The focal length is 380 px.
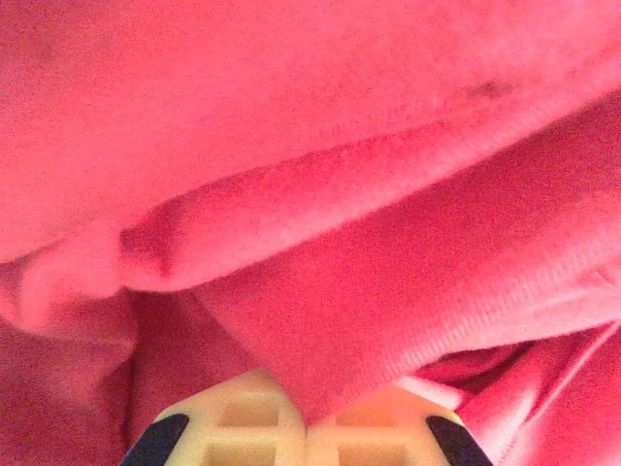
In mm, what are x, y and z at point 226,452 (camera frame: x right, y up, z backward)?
(-12, -34, -60)

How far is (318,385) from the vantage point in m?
0.065

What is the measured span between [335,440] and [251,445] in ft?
0.043

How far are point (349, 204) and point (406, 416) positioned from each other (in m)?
0.037

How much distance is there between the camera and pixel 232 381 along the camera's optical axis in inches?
3.02

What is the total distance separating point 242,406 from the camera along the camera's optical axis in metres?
0.072

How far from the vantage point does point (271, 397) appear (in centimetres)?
7.2

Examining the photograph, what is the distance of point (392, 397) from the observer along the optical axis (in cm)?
7.0

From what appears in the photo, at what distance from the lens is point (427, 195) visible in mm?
70

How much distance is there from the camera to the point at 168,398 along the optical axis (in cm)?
10.7

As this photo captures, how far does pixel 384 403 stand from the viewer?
0.227 feet

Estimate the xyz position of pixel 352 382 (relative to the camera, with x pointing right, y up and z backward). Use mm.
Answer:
(8, -24, -63)

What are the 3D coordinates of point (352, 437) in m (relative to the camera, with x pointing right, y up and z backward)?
(0.008, -0.031, -0.059)

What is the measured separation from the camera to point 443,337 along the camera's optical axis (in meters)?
0.061
